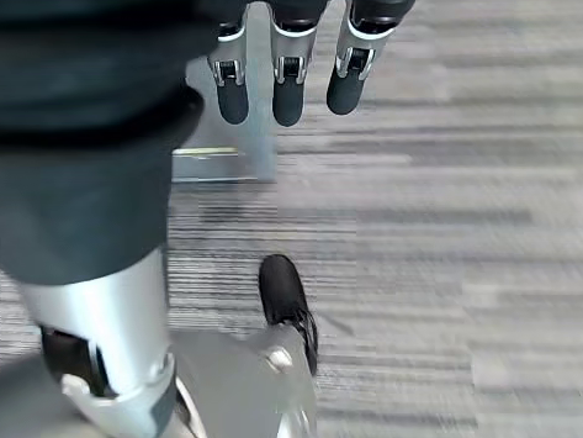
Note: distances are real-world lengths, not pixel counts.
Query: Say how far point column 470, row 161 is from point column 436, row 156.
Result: 1.9 inches
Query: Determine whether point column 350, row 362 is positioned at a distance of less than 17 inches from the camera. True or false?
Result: false
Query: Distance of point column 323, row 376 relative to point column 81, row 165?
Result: 22.0 inches
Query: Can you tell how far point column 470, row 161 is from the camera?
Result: 24.6 inches
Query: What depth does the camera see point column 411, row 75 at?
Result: 26.1 inches
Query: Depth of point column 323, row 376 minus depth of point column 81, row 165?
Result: 19.9 inches
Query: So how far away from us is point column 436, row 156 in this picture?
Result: 24.8 inches
